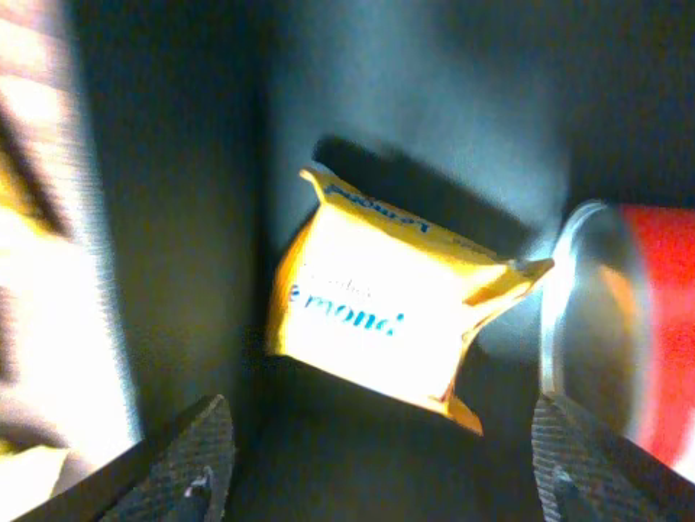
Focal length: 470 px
1. Find the distance between the surface at (x=494, y=453) and the camera.
A. 8.5 cm B. 31.7 cm C. 16.4 cm
C.
2. how far is the surface at (x=181, y=242) from the surface at (x=54, y=387) in real life
A. 14.3 cm B. 6.6 cm
A.
3. How far back from the lens is the surface at (x=197, y=187)?
A. 5.8 cm B. 10.8 cm
B.
4. Range to the surface at (x=508, y=312)?
A. 15.0 cm B. 7.5 cm
A.
5. What's the range from the camera to the surface at (x=181, y=242)?
A. 10.3 cm B. 34.2 cm C. 18.7 cm
A.
